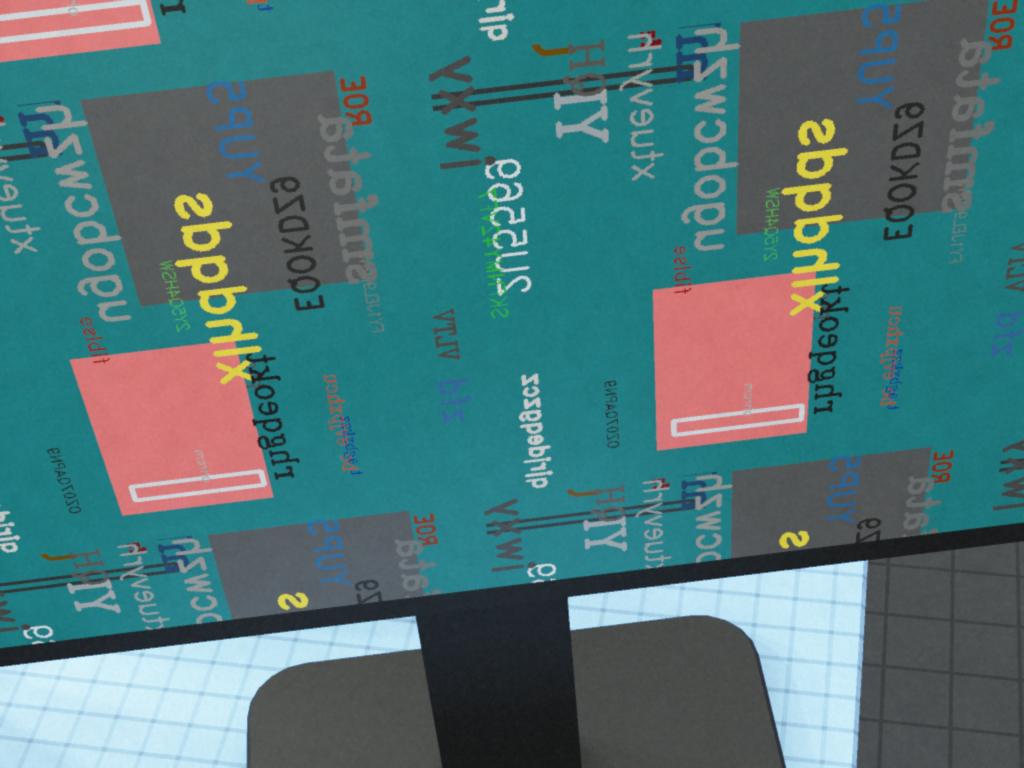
I want to know how far the spot at (155, 300) is from the camera. Give it in centimeters. No need to be exact. Reply in plain English. 52 centimeters.
Is the spot at (623, 478) located more distant from the camera compared to the spot at (449, 755)? Write 1 for yes and 0 for no. 0
What's the z-distance of the spot at (256, 419) from the camera in centimeters? No need to be exact. Reply in plain English. Approximately 56 centimeters.
Any idea how far the spot at (753, 279) is from the spot at (1020, 362) in centimeters? No need to be exact. Reply in plain English. Roughly 10 centimeters.
distance camera the spot at (753, 279)
Give it in centimeters. No need to be exact. Reply in plain English. About 54 centimeters.
